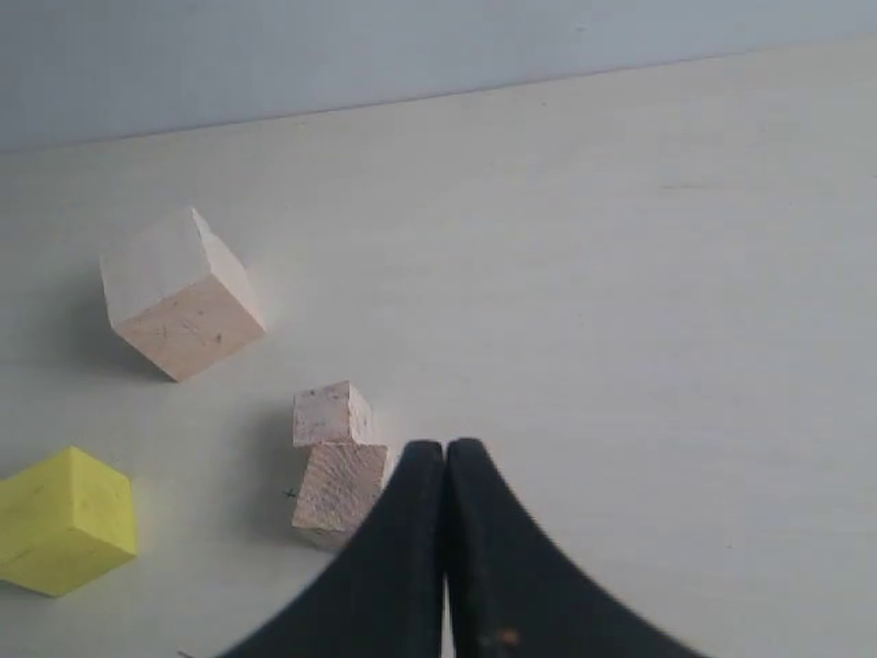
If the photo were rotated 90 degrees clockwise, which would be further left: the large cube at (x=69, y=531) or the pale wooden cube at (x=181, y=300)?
the large cube
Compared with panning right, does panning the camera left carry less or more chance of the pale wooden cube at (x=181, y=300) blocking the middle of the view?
more
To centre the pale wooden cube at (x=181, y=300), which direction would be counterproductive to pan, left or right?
right
